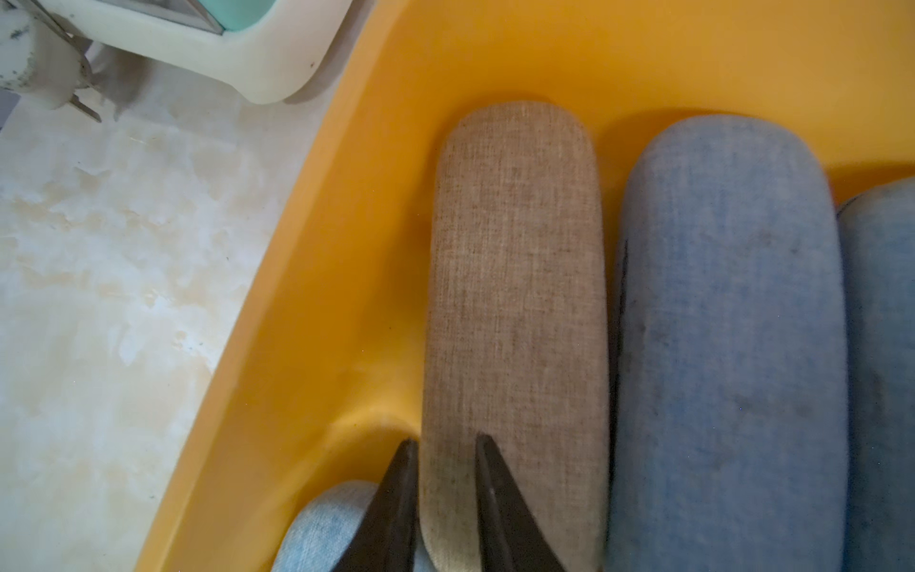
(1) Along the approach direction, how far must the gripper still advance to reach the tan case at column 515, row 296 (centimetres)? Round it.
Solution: 3cm.
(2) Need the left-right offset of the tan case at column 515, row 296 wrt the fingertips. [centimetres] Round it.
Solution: Right 2cm.
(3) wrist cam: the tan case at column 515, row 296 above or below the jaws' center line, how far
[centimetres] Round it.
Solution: Up 4cm.
